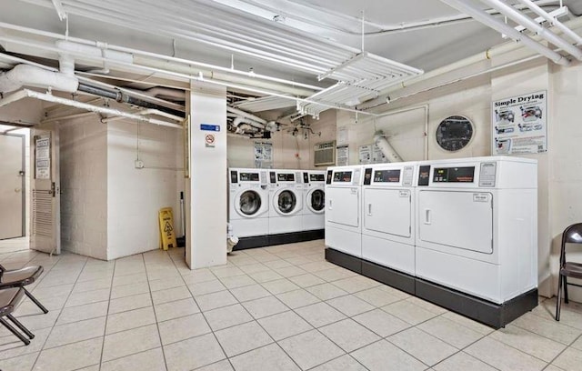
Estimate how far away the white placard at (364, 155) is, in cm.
512.9
